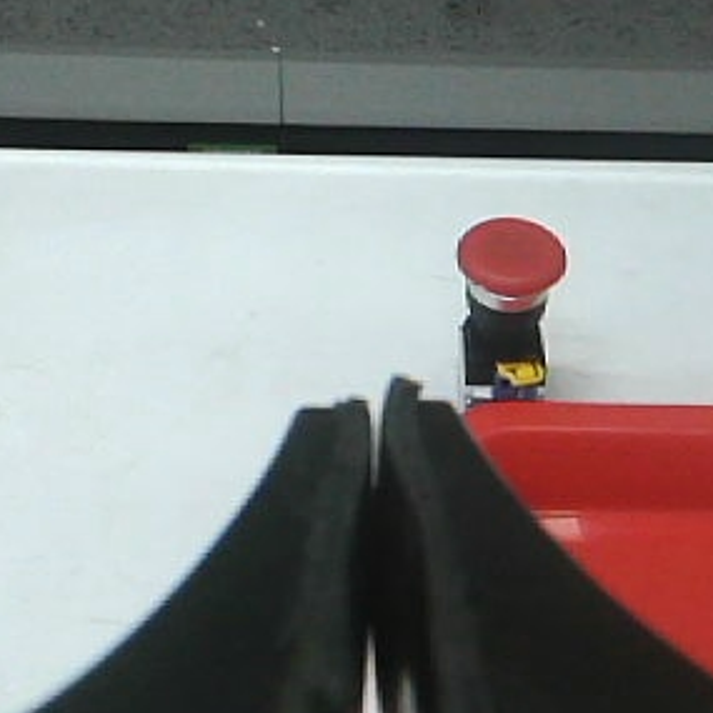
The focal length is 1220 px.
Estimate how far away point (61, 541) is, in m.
0.422
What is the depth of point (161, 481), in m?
0.442
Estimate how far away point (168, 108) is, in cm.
60.5
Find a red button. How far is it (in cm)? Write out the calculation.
Pixel: (511, 256)
Edges: (459, 257), (564, 257)
Apparent span = 564 - 459 = 105 px
Real span ≈ 3.7 cm
Depth = focal length * real span / apparent span = 1220 * 3.7 / 105 = 43.0 cm
